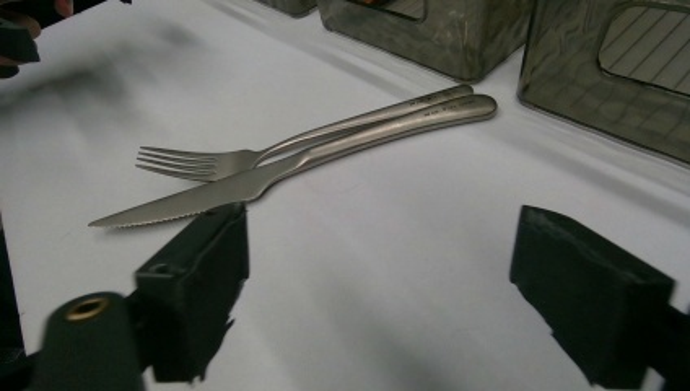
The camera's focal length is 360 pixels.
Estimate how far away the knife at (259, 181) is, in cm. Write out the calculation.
Real size ~ 20.8 cm
Opposite edges: (128, 226), (494, 101)
Size in pixels = sqrt((494 - 128)**2 + (226 - 101)**2) = 387 px
Distance = focal length * real size / size in pixels = 360 * 20.8 / 387 = 19.3 cm
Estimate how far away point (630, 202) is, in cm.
14.3
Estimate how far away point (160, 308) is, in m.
0.06
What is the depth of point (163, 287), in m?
0.06
